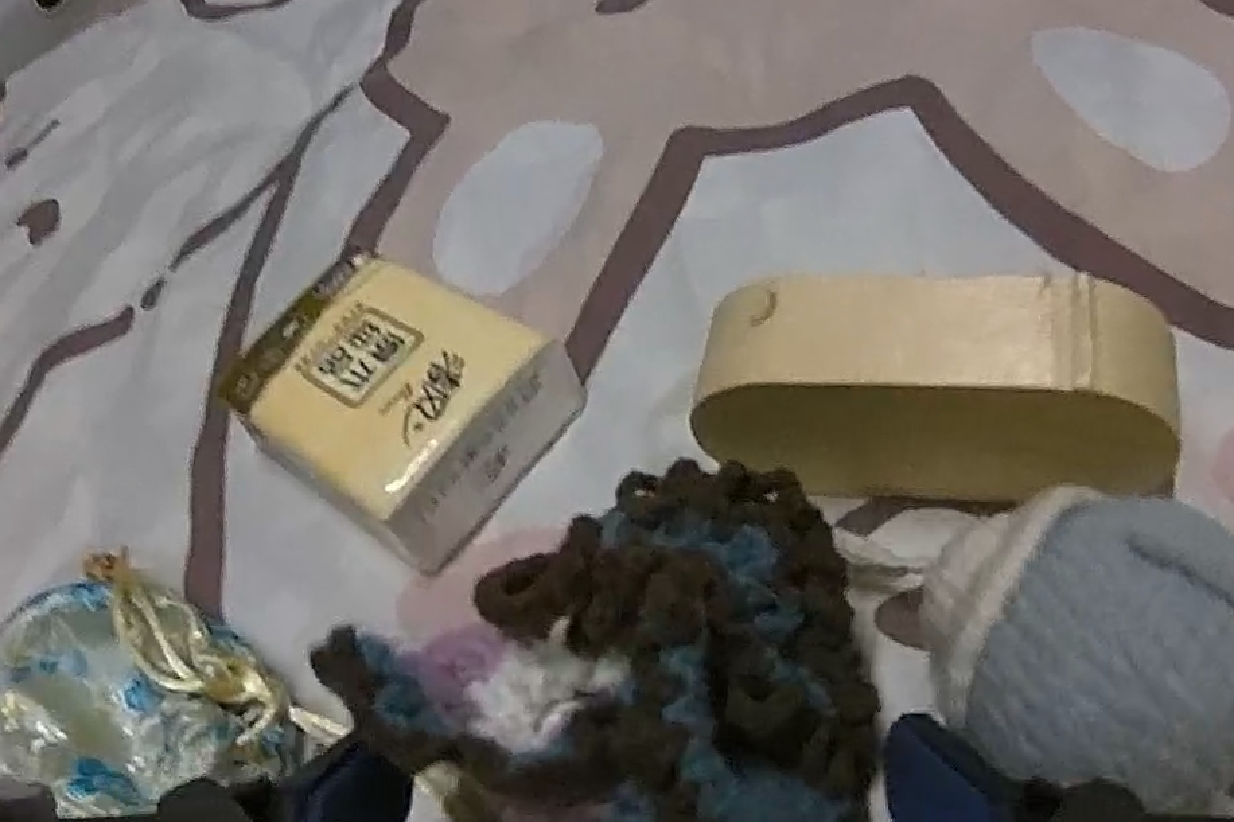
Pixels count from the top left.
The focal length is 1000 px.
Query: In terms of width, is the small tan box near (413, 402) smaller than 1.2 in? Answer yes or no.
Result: No
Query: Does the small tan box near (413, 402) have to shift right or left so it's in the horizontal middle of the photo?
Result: right
